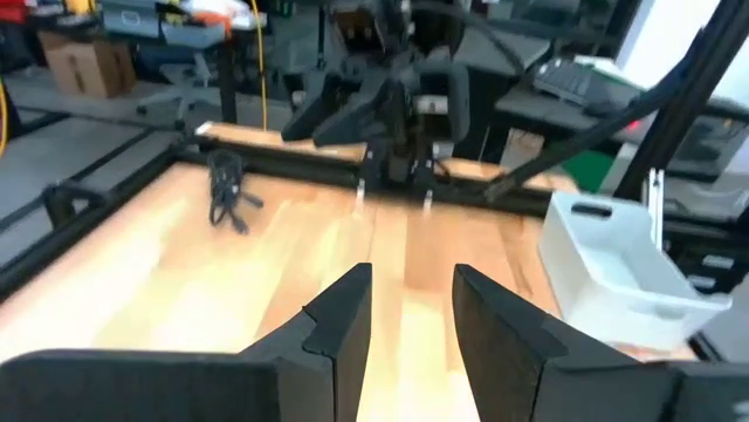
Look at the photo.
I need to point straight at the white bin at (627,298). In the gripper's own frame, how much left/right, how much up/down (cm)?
right 23.4; down 14.6
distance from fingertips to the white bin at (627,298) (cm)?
35.4
